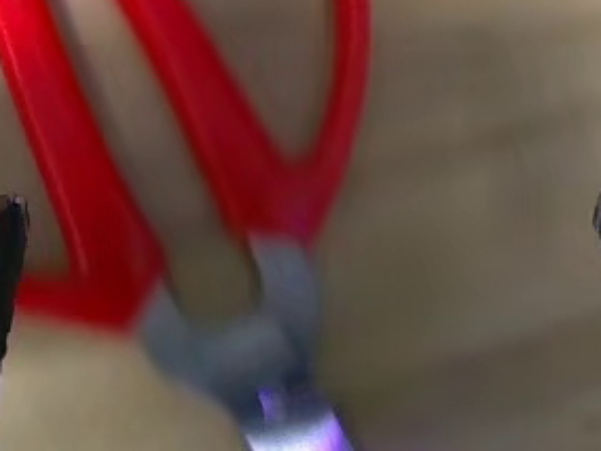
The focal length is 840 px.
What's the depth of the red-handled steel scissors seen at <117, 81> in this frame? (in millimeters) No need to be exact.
128 mm
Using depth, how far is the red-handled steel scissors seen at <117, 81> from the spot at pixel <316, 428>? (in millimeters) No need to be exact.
63 mm
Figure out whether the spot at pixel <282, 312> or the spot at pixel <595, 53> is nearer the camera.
The spot at pixel <282, 312>
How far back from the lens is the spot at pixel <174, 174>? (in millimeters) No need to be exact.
130 mm
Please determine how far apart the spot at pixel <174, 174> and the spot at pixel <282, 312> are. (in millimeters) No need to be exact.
27 mm
